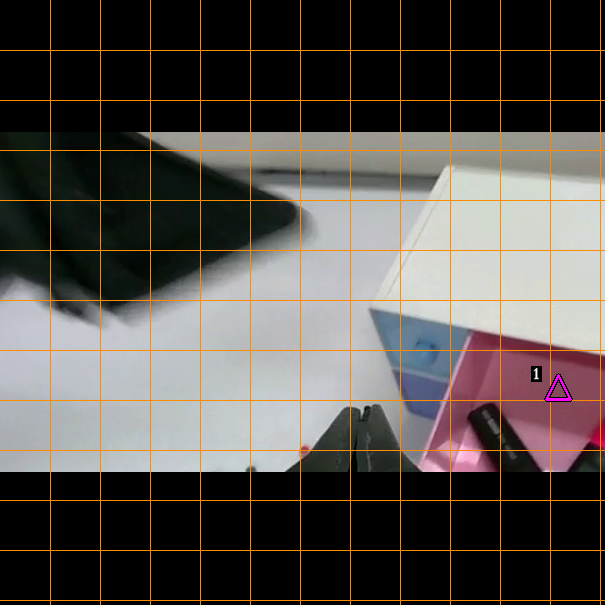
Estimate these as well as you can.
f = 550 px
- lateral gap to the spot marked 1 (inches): 5.5 right
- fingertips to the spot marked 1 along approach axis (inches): 6.2
